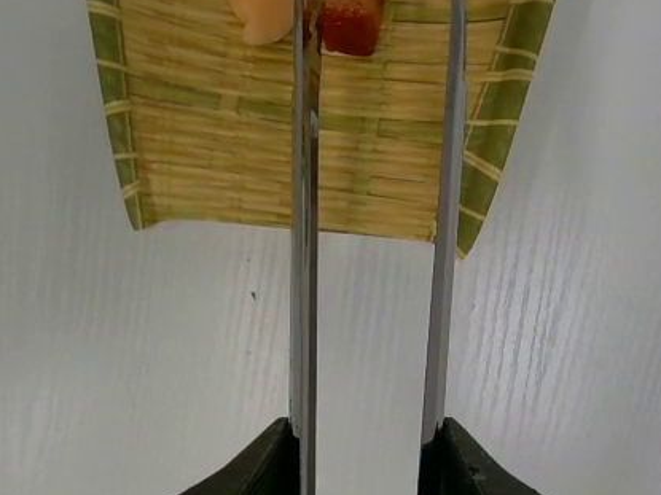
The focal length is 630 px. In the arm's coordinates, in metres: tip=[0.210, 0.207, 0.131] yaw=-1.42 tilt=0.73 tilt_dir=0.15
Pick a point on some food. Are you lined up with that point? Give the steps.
Food: pixel (359, 8)
Spot straight below the gripper: (366, 347)
Gap right in the picture: about -0.003 m
Gap up in the picture: about 0.125 m
Picture right, in the arm's axes = (cos(yaw), sin(yaw)) = (cos(-1.42), sin(-1.42)) = (0.150, -0.989)
Picture up, in the arm's axes = (-sin(yaw), cos(yaw)) = (0.989, 0.150)
Move = gap right * picture right + gap up * picture up = -0.003 * (0.150, -0.989) + 0.125 * (0.989, 0.150) = (0.123, 0.022) m
New position = tip + move = (0.210, 0.207) + (0.123, 0.022) = (0.333, 0.229) m
Distance to move = sqrt(0.123^2 + 0.022^2) = 0.125 m
Lined up (within 0.02 m)? 0.125 >= 0.02, so no
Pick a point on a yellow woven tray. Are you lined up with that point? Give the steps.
Yellow woven tray: pixel (196, 101)
Spot straight below the gripper: (366, 347)
Gap right in the picture: about -0.062 m
Gap up in the picture: about 0.094 m
Picture right, in the arm's axes = (cos(yaw), sin(yaw)) = (cos(-1.42), sin(-1.42)) = (0.150, -0.989)
Picture up, in the arm's axes = (-sin(yaw), cos(yaw)) = (0.989, 0.150)
Move = gap right * picture right + gap up * picture up = -0.062 * (0.150, -0.989) + 0.094 * (0.989, 0.150) = (0.084, 0.075) m
New position = tip + move = (0.210, 0.207) + (0.084, 0.075) = (0.294, 0.282) m
Distance to move = sqrt(0.084^2 + 0.075^2) = 0.113 m
Lined up (within 0.02 m)? 0.113 >= 0.02, so no
